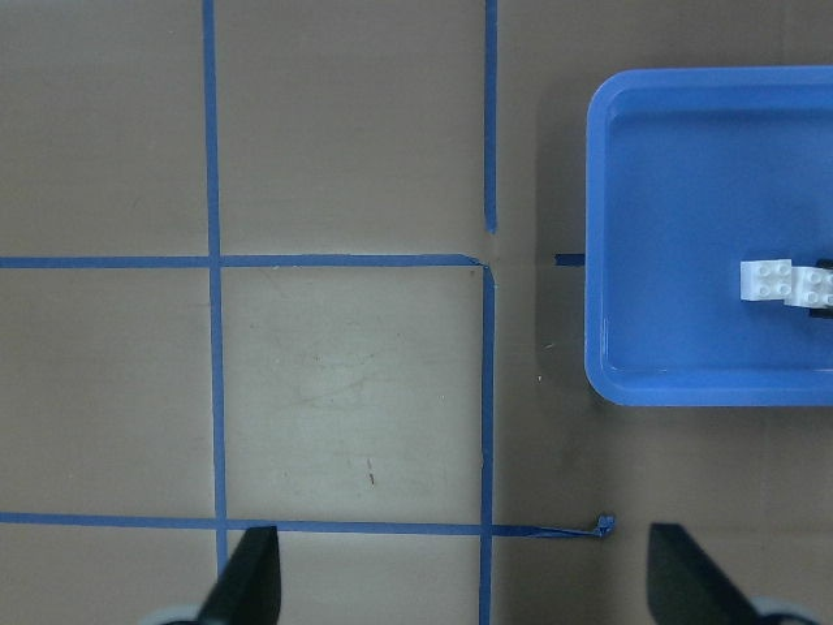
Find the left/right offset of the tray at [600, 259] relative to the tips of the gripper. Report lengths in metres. 0.130 m to the right
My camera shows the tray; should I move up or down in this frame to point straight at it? up
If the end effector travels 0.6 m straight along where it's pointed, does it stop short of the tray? no
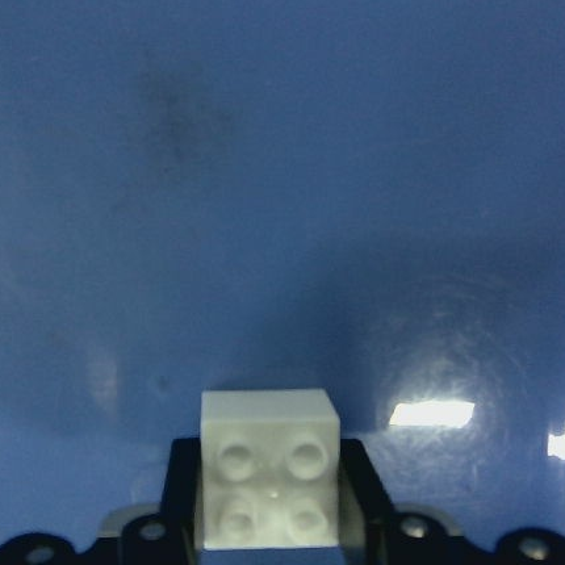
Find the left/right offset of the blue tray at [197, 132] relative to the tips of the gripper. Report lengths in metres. 0.020 m to the left
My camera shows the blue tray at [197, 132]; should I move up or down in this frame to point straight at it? up
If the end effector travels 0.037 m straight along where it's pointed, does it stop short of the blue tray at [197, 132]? no
